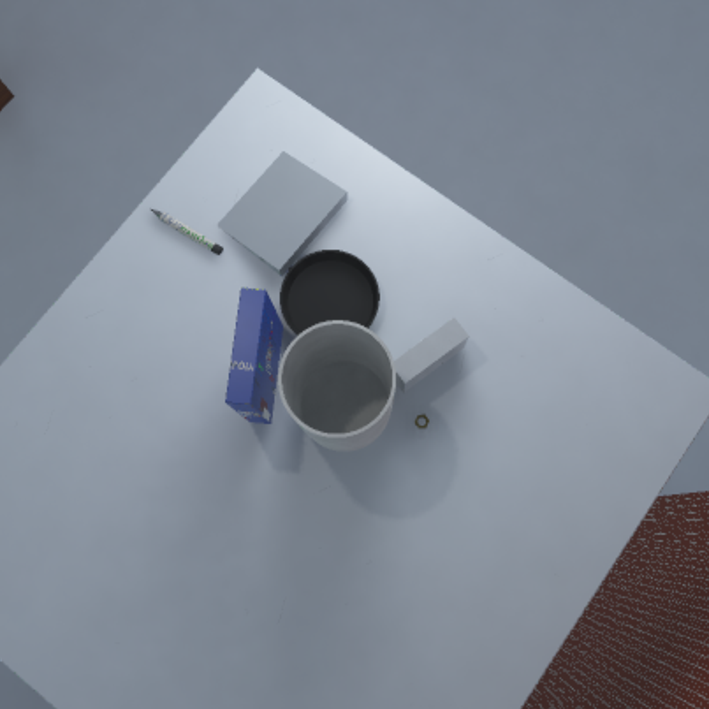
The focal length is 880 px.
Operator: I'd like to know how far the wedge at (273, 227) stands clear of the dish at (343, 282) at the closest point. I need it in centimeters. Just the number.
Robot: 0.9
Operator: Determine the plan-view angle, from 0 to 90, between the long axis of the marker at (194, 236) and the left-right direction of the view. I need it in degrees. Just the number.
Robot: 32
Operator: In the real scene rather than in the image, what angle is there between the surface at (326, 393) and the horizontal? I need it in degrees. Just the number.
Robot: 0
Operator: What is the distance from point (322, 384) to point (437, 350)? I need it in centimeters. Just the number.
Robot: 15.9
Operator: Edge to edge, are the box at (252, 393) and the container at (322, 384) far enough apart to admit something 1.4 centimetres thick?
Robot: yes
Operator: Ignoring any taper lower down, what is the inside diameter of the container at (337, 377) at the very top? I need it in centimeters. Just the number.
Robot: 11.4
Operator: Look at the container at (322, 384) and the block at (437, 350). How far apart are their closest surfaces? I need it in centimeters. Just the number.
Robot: 0.8
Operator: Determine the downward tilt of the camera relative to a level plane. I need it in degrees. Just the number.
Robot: 79
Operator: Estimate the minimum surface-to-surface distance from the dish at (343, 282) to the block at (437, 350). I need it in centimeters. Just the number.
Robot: 5.7
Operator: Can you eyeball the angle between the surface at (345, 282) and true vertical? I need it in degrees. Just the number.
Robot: 90
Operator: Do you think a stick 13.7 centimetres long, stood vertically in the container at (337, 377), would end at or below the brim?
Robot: yes
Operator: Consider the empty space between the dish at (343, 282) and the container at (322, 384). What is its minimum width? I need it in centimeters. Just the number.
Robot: 1.1
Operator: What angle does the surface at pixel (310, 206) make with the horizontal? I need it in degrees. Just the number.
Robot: 15
